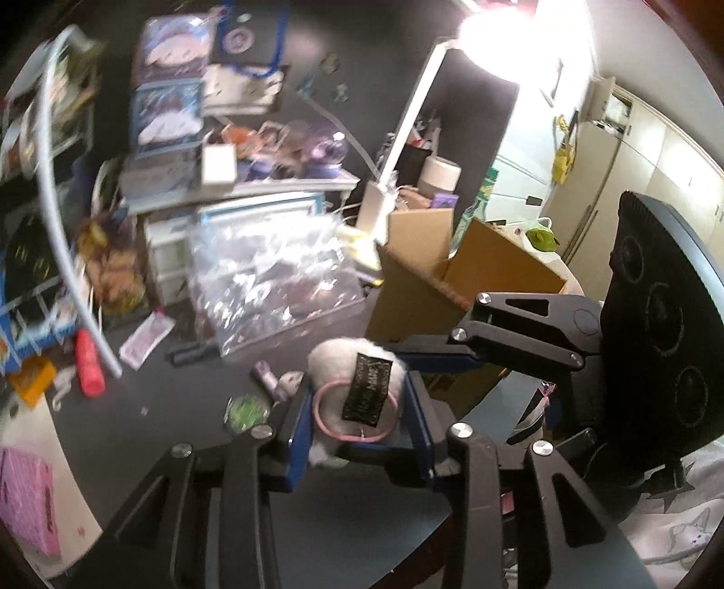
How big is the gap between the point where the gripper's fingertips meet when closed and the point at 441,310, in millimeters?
114

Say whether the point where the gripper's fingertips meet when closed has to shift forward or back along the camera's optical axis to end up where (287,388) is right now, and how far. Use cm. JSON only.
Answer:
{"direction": "forward", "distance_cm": 13.9}

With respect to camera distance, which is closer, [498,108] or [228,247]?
[228,247]

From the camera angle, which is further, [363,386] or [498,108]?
[498,108]

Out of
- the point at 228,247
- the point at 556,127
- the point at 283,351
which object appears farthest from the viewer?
the point at 556,127

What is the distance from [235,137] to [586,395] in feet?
1.460

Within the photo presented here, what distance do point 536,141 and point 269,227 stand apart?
63.64 inches

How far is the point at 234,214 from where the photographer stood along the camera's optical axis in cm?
30.8

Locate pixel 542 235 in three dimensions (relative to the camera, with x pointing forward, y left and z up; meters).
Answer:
(1.554, -1.234, 0.481)

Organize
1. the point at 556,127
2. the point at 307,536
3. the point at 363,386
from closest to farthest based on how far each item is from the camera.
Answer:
the point at 363,386 → the point at 307,536 → the point at 556,127

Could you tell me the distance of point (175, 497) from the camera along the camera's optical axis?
45mm

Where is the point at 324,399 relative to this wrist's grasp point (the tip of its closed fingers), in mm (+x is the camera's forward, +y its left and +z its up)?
(-28, 14, -1)

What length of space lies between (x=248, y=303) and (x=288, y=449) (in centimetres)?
26.2

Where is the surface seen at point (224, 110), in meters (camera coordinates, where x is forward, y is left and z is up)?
(0.346, 0.234, 0.336)

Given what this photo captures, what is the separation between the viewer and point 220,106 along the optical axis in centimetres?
33.7

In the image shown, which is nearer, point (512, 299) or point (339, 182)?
point (512, 299)

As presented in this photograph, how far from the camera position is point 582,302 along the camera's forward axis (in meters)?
0.122

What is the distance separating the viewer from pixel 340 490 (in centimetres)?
22.0

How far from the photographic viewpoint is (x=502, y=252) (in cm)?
31.5

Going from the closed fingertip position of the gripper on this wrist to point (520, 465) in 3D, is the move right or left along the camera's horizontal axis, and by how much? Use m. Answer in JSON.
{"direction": "right", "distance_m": 0.049}

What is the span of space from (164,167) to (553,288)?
47.5cm

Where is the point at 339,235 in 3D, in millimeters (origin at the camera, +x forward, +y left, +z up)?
(399, 31, 104)

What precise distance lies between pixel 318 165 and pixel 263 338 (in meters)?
0.252

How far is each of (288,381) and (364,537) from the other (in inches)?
6.89

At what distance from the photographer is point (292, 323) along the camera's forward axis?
1.133 feet

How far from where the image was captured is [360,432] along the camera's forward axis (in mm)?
101

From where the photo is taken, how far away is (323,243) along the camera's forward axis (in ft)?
1.253
